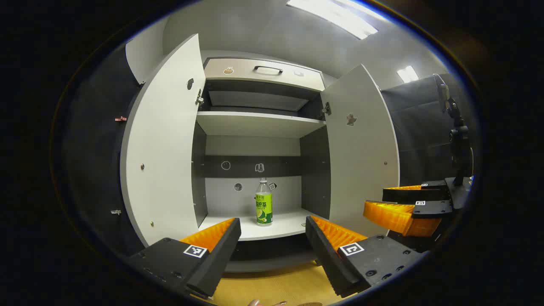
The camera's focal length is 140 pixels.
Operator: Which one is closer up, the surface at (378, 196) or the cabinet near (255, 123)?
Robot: Should be the surface at (378, 196).
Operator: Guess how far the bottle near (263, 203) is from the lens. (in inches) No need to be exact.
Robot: Around 18 inches.
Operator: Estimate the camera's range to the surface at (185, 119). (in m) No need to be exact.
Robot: Somewhere near 0.29 metres.
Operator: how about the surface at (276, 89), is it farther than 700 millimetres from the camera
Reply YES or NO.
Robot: NO.
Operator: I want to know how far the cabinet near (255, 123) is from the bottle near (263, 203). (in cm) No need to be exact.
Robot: approx 34 centimetres
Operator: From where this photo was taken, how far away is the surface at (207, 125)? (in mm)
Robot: The camera is 491 millimetres from the surface at (207, 125).
